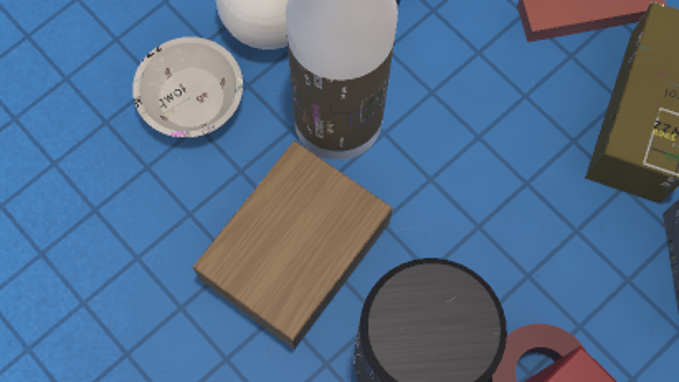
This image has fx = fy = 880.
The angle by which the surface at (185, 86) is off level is 0°.
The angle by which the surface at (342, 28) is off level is 66°.
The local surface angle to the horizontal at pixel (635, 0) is 0°.
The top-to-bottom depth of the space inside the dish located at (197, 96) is 0.6 in.
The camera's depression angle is 70°.
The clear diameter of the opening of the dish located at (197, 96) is 2.5 in.
